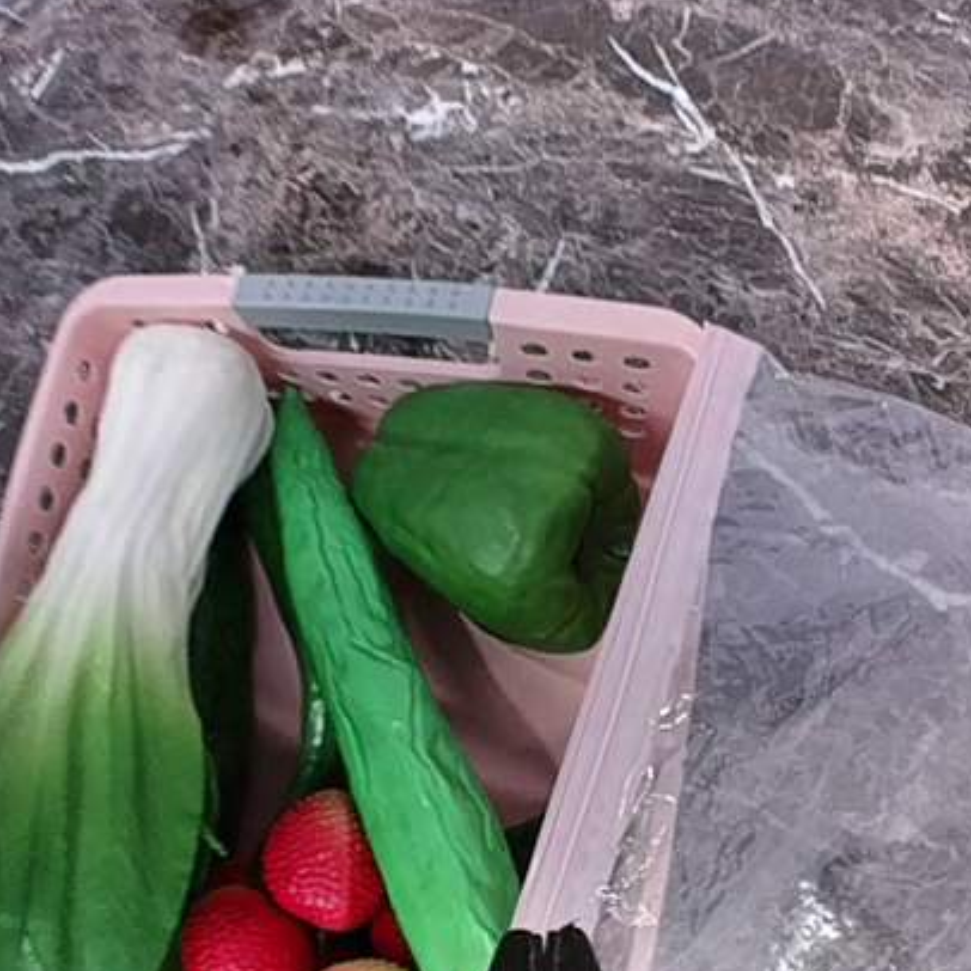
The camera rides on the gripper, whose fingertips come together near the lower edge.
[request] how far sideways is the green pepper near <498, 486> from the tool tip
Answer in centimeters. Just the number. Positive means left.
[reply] 1.3
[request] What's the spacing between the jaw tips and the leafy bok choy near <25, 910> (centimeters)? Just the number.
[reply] 14.2
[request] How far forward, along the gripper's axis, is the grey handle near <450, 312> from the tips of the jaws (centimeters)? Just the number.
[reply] 16.3
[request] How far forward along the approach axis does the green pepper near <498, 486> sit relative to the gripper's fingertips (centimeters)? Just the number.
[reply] 14.4
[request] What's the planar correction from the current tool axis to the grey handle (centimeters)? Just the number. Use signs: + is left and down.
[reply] [2.6, -5.1]
